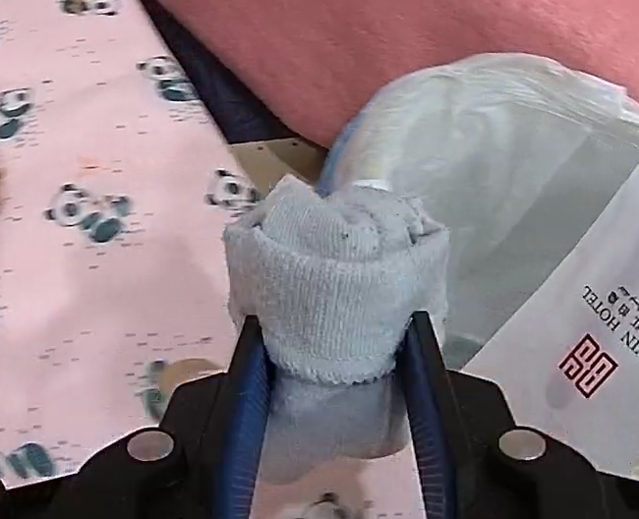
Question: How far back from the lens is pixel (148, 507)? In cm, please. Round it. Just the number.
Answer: 7

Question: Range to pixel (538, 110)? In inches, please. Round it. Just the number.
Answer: 14

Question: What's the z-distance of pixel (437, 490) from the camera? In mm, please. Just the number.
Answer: 81

